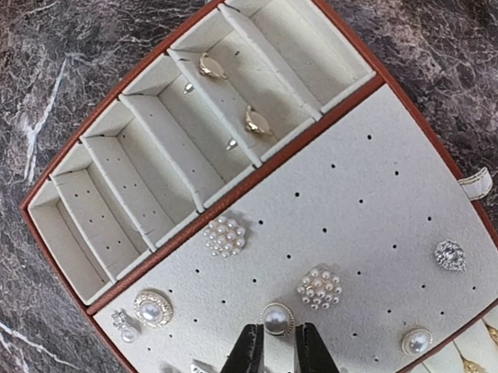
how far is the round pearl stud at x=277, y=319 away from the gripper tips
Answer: 0.6 centimetres.
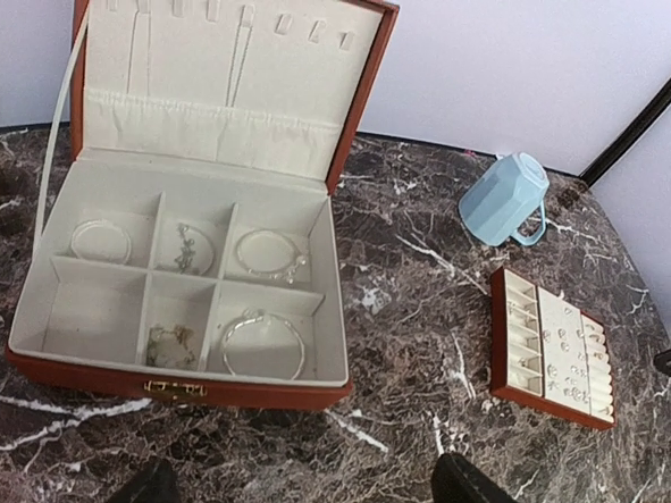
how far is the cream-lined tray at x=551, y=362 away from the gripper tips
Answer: 39.2 centimetres.
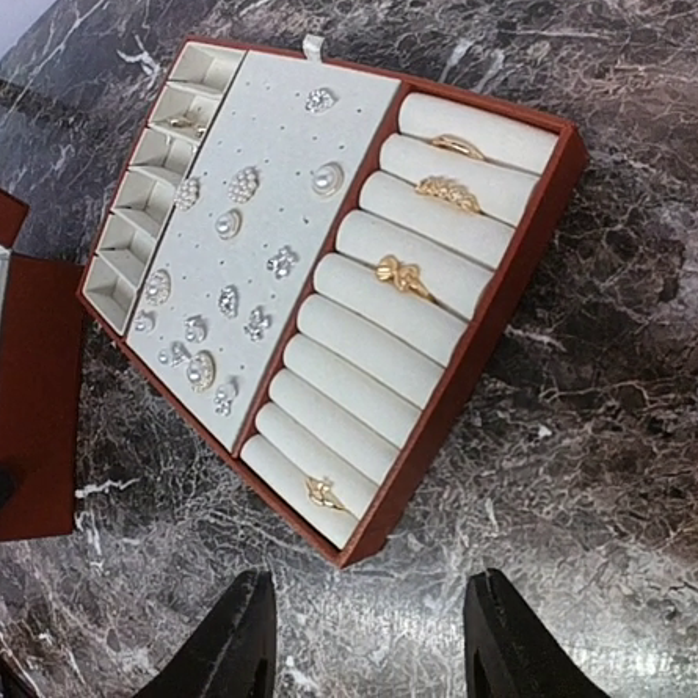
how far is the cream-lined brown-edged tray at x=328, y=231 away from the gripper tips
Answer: 12.0 centimetres.
